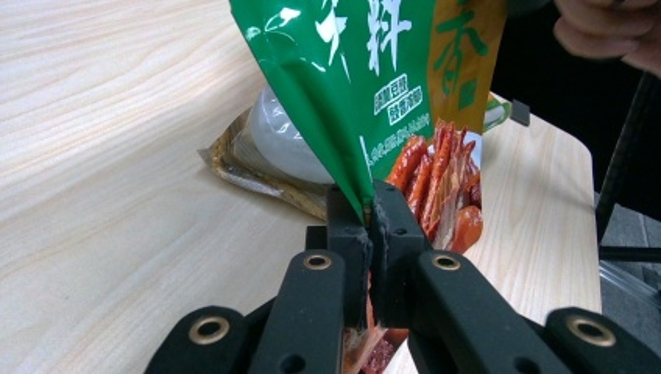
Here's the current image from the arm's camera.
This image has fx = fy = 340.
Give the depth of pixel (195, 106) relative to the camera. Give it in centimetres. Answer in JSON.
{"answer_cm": 23}

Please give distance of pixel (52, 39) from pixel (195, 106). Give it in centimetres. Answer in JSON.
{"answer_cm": 11}

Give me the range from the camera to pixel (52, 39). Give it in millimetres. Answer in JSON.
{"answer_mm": 238}

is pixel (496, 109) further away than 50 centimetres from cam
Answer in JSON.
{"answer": false}

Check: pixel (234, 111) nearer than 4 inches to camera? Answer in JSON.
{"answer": false}

